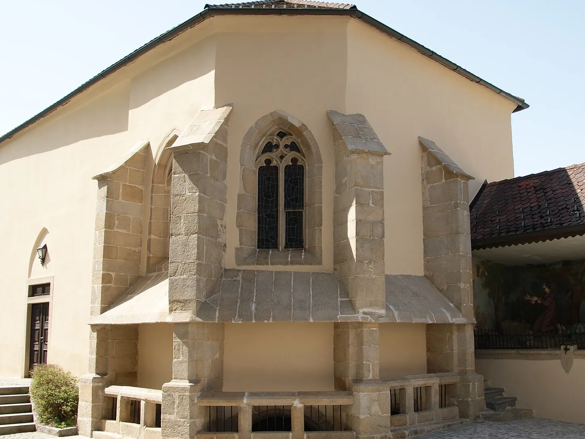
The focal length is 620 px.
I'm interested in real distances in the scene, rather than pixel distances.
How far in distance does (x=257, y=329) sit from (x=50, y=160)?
27.9 ft

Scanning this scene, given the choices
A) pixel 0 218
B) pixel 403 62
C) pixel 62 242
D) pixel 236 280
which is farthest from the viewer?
pixel 0 218

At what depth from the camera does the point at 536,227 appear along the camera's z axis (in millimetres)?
10889

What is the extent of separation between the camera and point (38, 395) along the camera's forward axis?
11586mm

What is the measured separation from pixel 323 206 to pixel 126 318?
3667 mm

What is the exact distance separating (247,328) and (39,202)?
8.32m

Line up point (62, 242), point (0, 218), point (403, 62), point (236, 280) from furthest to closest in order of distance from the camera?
point (0, 218) → point (62, 242) → point (403, 62) → point (236, 280)

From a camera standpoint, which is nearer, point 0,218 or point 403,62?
point 403,62

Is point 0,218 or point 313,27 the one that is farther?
point 0,218

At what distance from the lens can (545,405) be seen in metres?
11.1

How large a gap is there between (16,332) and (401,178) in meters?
10.2

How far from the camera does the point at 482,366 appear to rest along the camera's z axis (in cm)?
1224

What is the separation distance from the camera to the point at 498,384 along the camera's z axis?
11.9 meters

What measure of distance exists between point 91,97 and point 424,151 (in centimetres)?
771

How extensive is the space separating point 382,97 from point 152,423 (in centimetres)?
671

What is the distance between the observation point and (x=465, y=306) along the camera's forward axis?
10651 mm

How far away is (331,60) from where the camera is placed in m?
10.6

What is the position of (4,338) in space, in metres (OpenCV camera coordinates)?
(-7.14, 2.97, 15.98)

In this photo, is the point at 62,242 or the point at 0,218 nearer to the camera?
the point at 62,242

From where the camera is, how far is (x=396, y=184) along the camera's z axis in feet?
36.2

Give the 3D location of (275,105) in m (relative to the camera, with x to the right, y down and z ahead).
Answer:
(-0.29, -1.91, 10.45)

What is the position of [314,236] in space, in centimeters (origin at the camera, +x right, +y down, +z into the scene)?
(36, 28, 1011)

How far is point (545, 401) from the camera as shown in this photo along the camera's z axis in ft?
36.5
